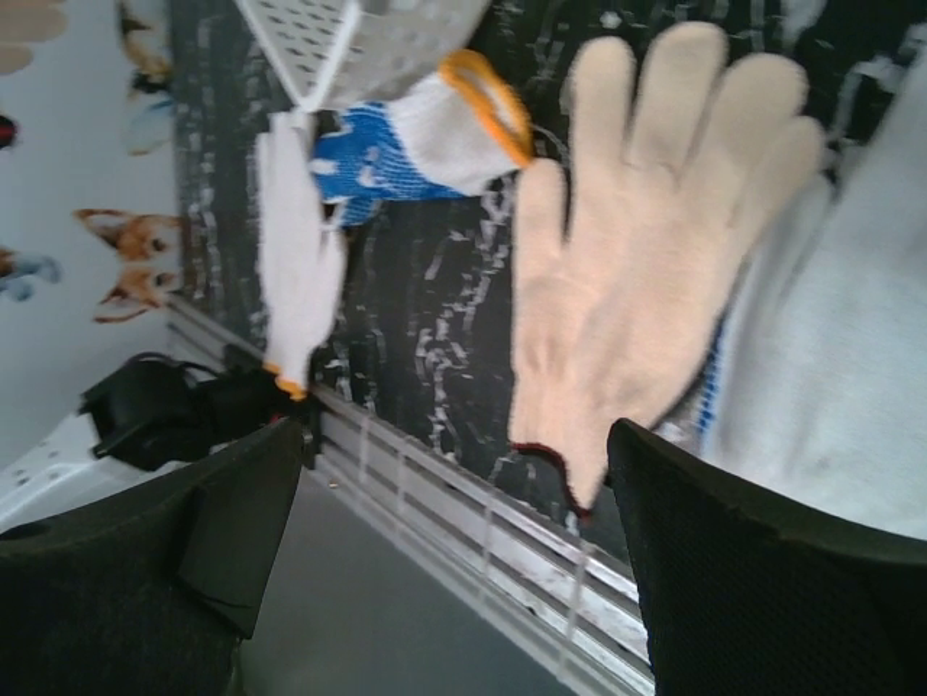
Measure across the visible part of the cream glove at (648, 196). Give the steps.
True span ≈ 18.6 cm
Opposite edges: (511, 402), (740, 60)
Span in the image = √((740 − 511)² + (402 − 60)²) = 412 px
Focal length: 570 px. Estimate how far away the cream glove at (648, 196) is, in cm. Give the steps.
Depth = focal length × true span / span in the image = 570 × 18.6 / 412 = 25.7 cm
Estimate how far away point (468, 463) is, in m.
0.370
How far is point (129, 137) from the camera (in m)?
0.697
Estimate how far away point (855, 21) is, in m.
0.190
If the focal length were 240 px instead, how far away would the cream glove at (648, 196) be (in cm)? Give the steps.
Depth = focal length × true span / span in the image = 240 × 18.6 / 412 = 10.8 cm
